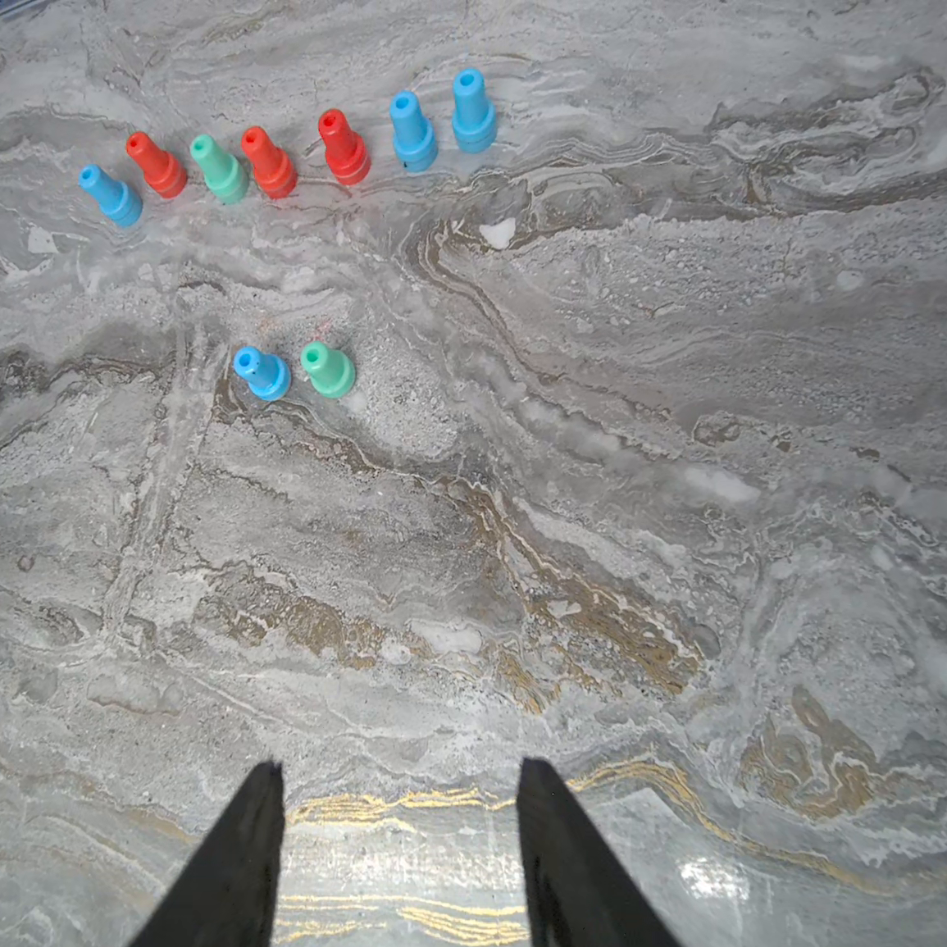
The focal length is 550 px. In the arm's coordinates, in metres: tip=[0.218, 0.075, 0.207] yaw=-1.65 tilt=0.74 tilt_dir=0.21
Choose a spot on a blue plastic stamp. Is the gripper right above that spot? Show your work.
Blue plastic stamp: at (261, 366)
Where the gripper would land: (504, 683)
Gap right in the picture ≈ -0.131 m
Gap up in the picture ≈ 0.162 m
Picture right, in the arm's axes = (cos(yaw), sin(yaw)) = (cos(-1.65), sin(-1.65)) = (-0.079, -0.997)
Picture up, in the arm's axes = (-sin(yaw), cos(yaw)) = (0.997, -0.079)
Move = gap right * picture right + gap up * picture up = -0.131 * (-0.079, -0.997) + 0.162 * (0.997, -0.079) = (0.172, 0.118) m
Target = tip + move = (0.218, 0.075) + (0.172, 0.118) = (0.390, 0.193) m
Length of the move = sqrt(0.172^2 + 0.118^2) = 0.209 m
Lined up (within 0.02 m)? 0.209 >= 0.02, so no
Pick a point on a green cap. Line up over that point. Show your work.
Green cap: at (327, 363)
Where the gripper would land: (504, 683)
Gap right in the picture ≈ -0.089 m
Gap up in the picture ≈ 0.157 m
Picture right, in the arm's axes = (cos(yaw), sin(yaw)) = (cos(-1.65), sin(-1.65)) = (-0.079, -0.997)
Picture up, in the arm's axes = (-sin(yaw), cos(yaw)) = (0.997, -0.079)
Move = gap right * picture right + gap up * picture up = -0.089 * (-0.079, -0.997) + 0.157 * (0.997, -0.079) = (0.164, 0.076) m
Target = tip + move = (0.218, 0.075) + (0.164, 0.076) = (0.382, 0.151) m
Length of the move = sqrt(0.164^2 + 0.076^2) = 0.181 m
Already lined up (within 0.02 m)? 0.181 >= 0.02, so no
